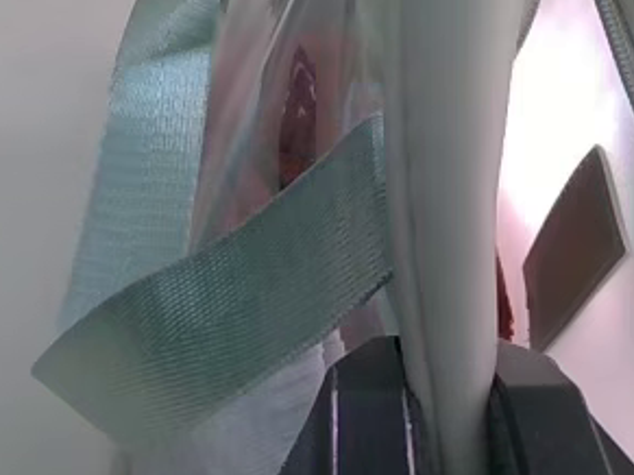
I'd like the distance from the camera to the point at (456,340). ~78 millimeters
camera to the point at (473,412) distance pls ~74 millimeters
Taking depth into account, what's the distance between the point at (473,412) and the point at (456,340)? ~7 millimeters
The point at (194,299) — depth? ~110 millimeters
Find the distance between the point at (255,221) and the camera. ~107 millimeters
